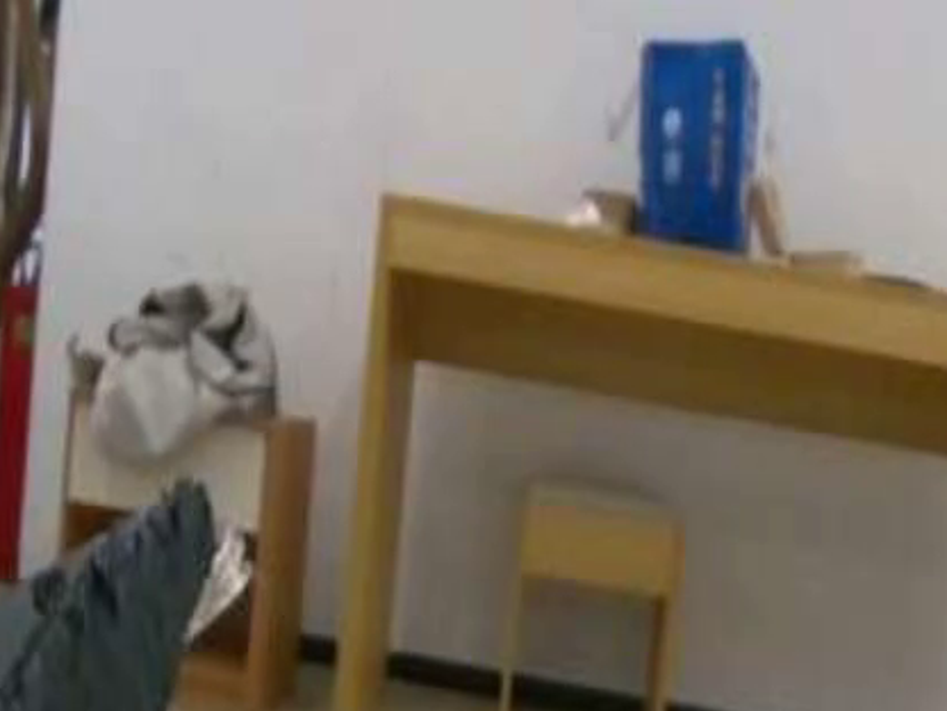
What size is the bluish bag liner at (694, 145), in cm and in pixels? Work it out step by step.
Physical span ≈ 22.0 cm
Edges: (640, 145), (756, 145)
Span in the image = 756 - 640 = 116 px
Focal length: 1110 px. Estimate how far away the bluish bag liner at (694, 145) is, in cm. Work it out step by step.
Distance = focal length · physical span / span in the image = 1110 · 22.0 / 116 = 210.5 cm
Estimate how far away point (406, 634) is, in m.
2.568
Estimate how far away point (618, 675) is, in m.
2.523
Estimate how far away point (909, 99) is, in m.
2.444
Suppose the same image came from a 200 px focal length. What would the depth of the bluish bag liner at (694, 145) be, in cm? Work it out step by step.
Distance = focal length · physical span / span in the image = 200 · 22.0 / 116 = 37.9 cm
